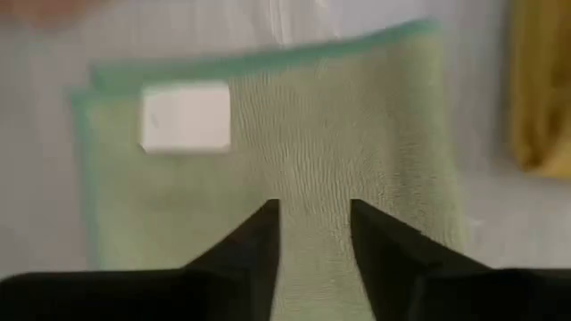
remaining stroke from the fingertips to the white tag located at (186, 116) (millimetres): 64
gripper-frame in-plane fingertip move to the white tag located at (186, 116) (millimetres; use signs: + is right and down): (-69, -22)
